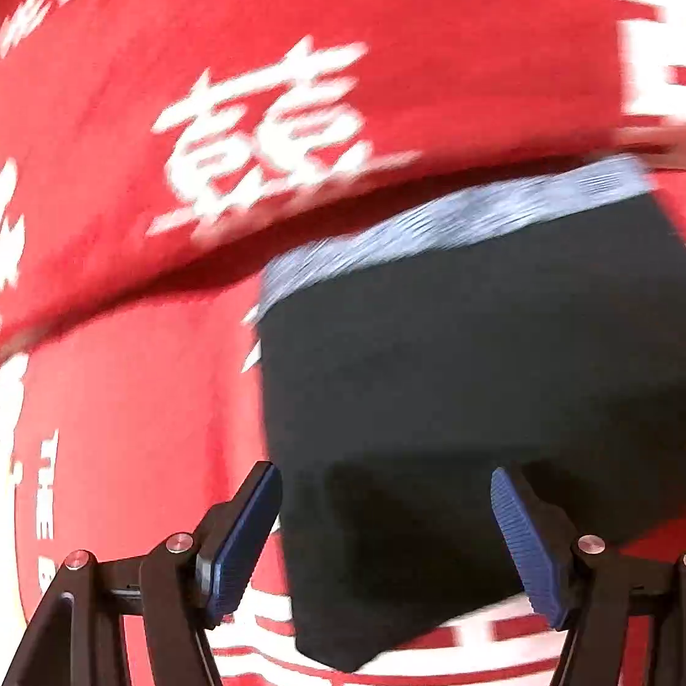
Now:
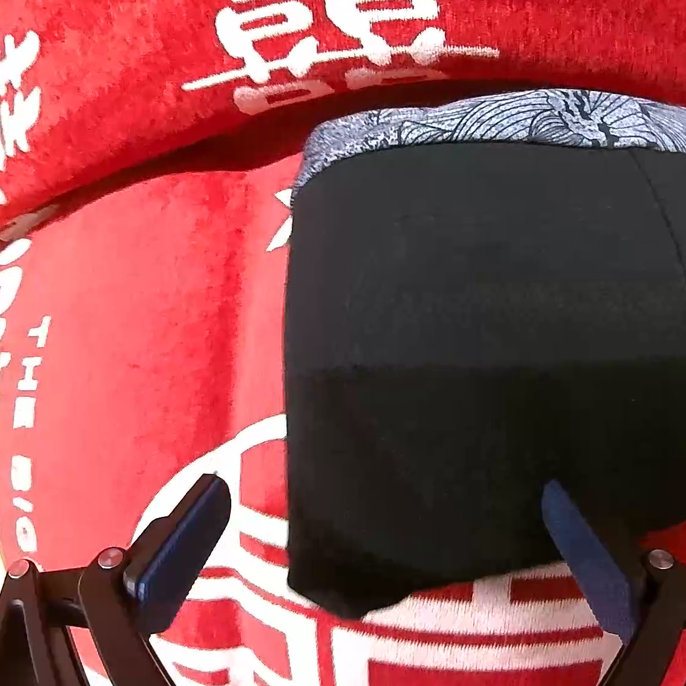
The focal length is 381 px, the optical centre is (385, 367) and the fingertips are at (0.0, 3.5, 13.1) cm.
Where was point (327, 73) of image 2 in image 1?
[269, 206]
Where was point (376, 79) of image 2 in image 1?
[312, 204]
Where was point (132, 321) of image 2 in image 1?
[133, 437]
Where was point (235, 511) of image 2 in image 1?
[250, 595]
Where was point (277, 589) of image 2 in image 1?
[292, 657]
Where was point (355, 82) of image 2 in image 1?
[295, 210]
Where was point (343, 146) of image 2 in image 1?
[282, 287]
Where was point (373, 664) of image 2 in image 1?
out of view
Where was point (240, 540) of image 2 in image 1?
[256, 621]
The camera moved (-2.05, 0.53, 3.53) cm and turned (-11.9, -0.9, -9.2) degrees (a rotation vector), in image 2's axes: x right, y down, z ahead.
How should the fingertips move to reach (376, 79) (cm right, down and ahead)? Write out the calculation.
In image 1: (312, 204)
Lens distortion: too large to triangulate
Depth ~ 19.3 cm
Right of the camera ~ -0.6 cm
Down from the camera ~ -18.5 cm
From the fingertips = (right, down, depth) - fingertips = (-0.6, -18.5, 19.3) - (0.0, 3.5, 13.1) = (-0.6, -22.0, 6.2) cm
Between the fingers? no
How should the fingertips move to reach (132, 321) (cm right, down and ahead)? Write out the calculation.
In image 1: (133, 437)
Lens distortion: too large to triangulate
Depth ~ 23.2 cm
Right of the camera ~ -18.5 cm
Down from the camera ~ -3.4 cm
From the fingertips = (right, down, depth) - fingertips = (-18.5, -3.4, 23.2) - (0.0, 3.5, 13.1) = (-18.5, -6.9, 10.1) cm
Between the fingers? no
